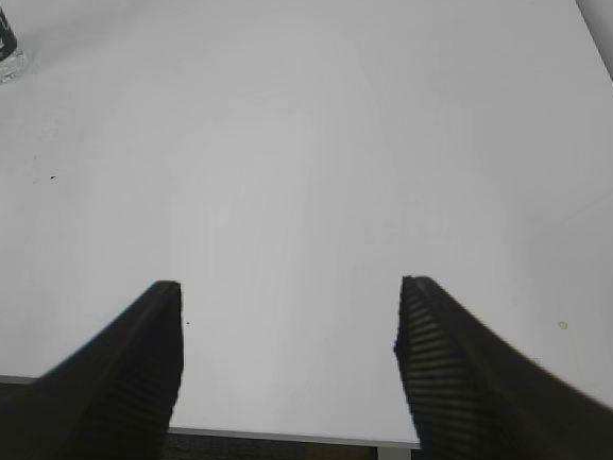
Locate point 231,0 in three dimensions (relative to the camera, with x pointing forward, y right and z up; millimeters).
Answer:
(524, -77, 234)

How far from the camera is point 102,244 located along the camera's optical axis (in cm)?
35.0

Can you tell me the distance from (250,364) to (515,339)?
0.16 metres

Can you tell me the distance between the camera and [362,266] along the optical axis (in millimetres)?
348

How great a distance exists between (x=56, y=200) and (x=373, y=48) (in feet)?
0.99

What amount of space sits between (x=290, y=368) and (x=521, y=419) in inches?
9.77

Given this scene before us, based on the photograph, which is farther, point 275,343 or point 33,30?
point 33,30

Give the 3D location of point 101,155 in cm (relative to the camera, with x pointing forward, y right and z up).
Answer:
(39.3, -15.6, 5.6)

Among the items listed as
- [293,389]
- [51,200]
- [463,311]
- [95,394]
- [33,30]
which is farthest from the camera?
[33,30]

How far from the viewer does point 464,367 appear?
0.08 metres

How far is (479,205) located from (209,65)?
26.3 cm

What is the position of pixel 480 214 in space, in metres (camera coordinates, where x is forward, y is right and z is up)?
(0.375, 0.124, 0.012)

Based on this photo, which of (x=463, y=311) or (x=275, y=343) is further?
(x=275, y=343)

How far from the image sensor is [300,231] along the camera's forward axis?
0.36 meters

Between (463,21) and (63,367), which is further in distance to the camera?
(463,21)

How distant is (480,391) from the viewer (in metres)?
0.08

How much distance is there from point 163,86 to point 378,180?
0.20 metres

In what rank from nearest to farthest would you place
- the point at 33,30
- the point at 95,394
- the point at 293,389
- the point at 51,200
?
the point at 95,394 < the point at 293,389 < the point at 51,200 < the point at 33,30

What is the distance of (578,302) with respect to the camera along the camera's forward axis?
1.110ft

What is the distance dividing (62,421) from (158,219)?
0.30 m

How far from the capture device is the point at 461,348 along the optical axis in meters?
0.09

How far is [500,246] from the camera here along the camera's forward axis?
1.180 feet

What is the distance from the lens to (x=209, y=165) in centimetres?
39.4
